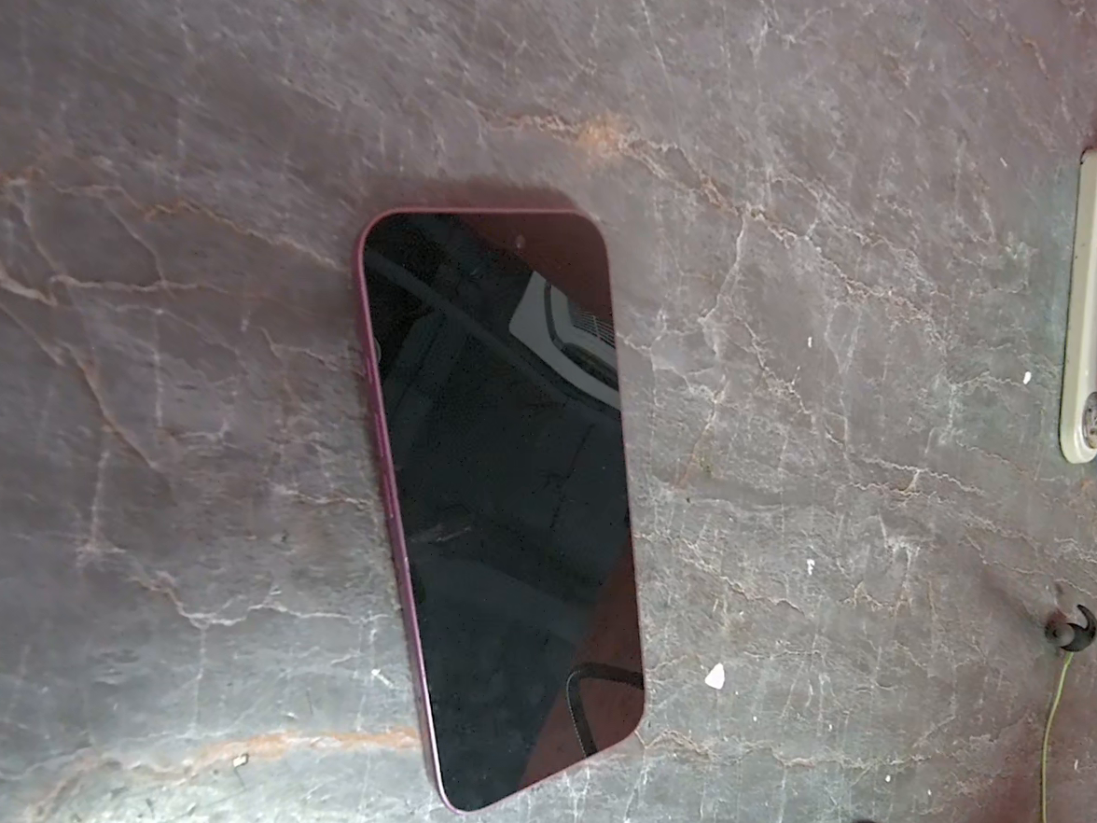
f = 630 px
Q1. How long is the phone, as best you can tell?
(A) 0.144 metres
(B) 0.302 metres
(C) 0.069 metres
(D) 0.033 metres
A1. (A) 0.144 metres

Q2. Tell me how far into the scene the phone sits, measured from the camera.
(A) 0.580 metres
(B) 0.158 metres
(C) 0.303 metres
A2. (B) 0.158 metres

